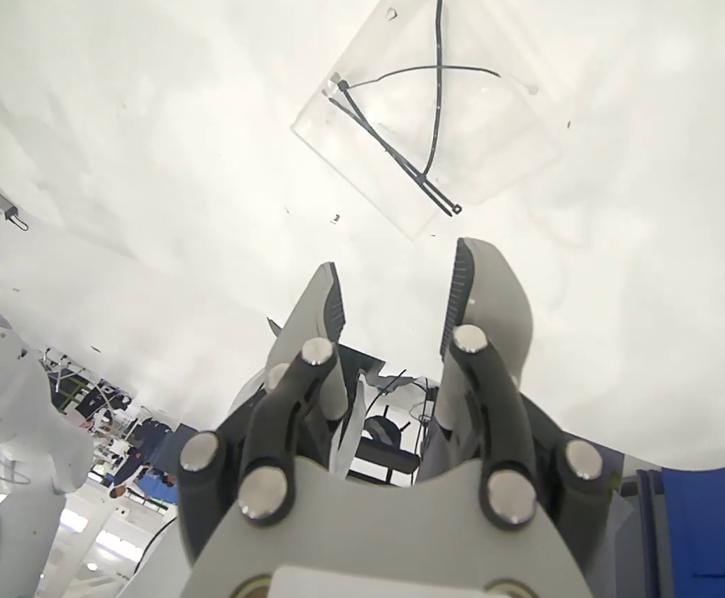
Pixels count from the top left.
Q: The spot at (520, 92) closer than 8 centimetres to the lens?
A) No B) Yes
A: A) No
Q: How far is it from the spot at (434, 318) over to the spot at (374, 132)?
A) 2.2 centimetres B) 4.4 centimetres C) 8.9 centimetres D) 18.1 centimetres
A: D) 18.1 centimetres
Q: quick check: the spot at (545, 38) or the spot at (374, 132) closer to cam?
A) the spot at (545, 38) B) the spot at (374, 132)
A: A) the spot at (545, 38)
Q: Distance of the spot at (193, 213) from the lens?
A) 31.5 centimetres B) 46.9 centimetres C) 69.6 centimetres
A: A) 31.5 centimetres
Q: Which of these two is further from the camera: the spot at (59, 367), the spot at (434, 318)?
A) the spot at (59, 367) B) the spot at (434, 318)
A: A) the spot at (59, 367)
Q: Please tell me the depth of the spot at (379, 188) as seen from the camera.
A) 46.5 centimetres B) 22.2 centimetres C) 97.3 centimetres D) 203.3 centimetres
A: B) 22.2 centimetres
